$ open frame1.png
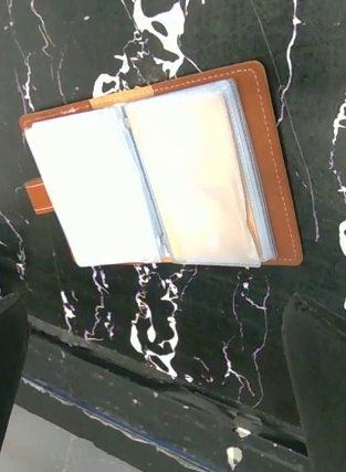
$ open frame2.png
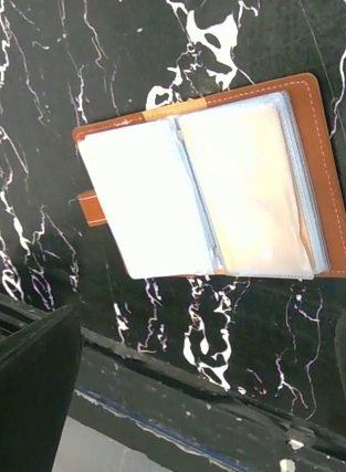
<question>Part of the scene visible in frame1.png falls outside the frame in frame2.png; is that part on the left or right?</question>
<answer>right</answer>
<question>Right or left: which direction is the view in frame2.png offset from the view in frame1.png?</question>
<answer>left</answer>
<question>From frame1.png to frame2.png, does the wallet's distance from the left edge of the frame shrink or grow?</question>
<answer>grow</answer>
